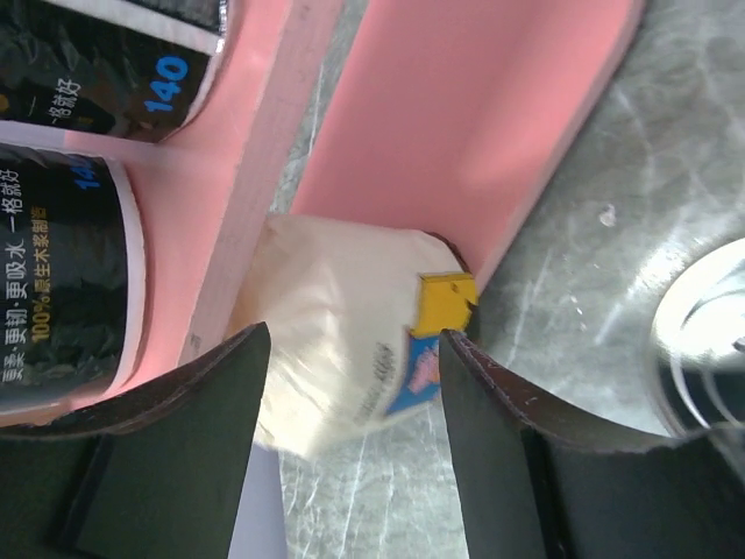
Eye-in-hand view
(1) Determine if the roll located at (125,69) sits right or left of the pink shelf board located at (461,104) in the picture.
A: left B: right
Solution: A
(2) To bring the roll to the cream paper-wrapped package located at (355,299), is the motion to the right or to the left in the image?
A: right B: left
Solution: A
(3) If the robot picked up the roll and carried it over to the cream paper-wrapped package, would it move up or down in the image?
A: down B: up
Solution: A
(4) The roll is fixed. To meet it, should the pink shelf board located at (461,104) go farther from the camera or closer to the camera? Choose one of those two.
A: farther B: closer
Solution: B
(5) For moving the pink shelf board located at (461,104) to the cream paper-wrapped package, state the direction in the image: up or down.
A: down B: up
Solution: A
